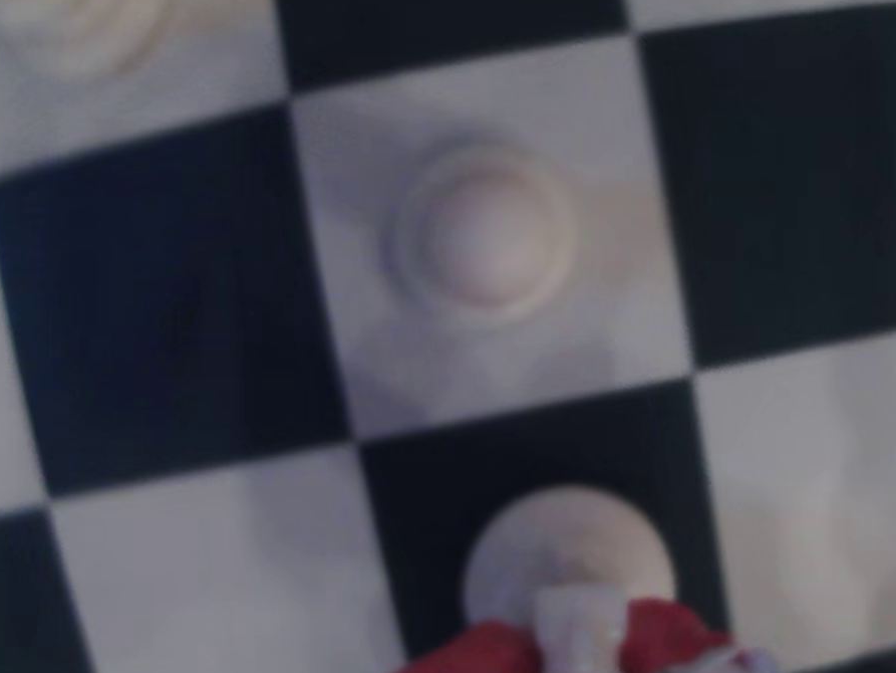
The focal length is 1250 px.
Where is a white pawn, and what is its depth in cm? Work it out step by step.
Location: (485, 223)
Opposite edges: (424, 304), (549, 172)
Size in the image = sqrt((549 - 424)^2 + (304 - 172)^2) = 182 px
Actual size: about 1.8 cm
Depth = focal length * actual size / size in the image = 1250 * 1.8 / 182 = 12.4 cm
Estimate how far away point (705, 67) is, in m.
0.129
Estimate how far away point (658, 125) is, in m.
0.129
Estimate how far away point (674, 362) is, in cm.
13.3
